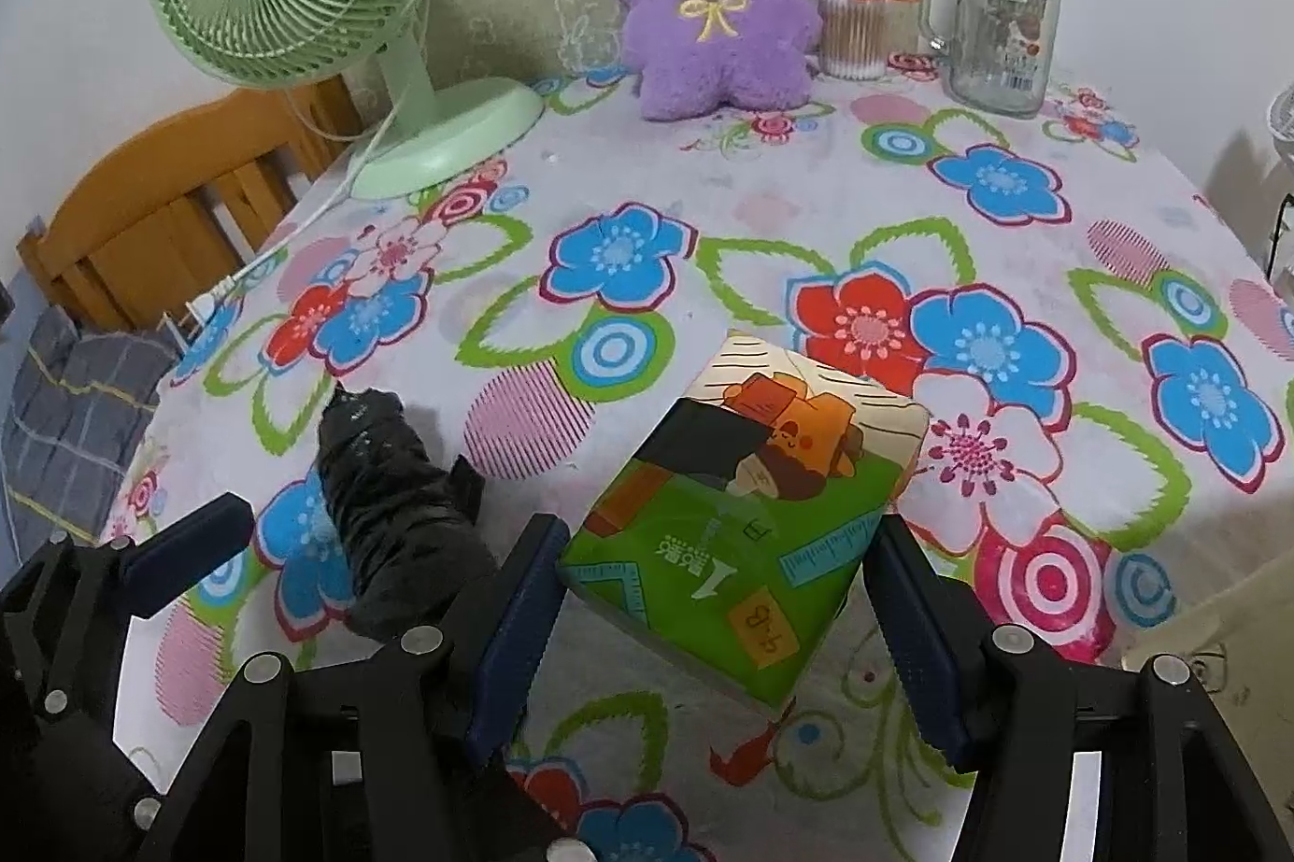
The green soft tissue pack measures 51 mm across.
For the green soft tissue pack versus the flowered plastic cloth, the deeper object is the flowered plastic cloth.
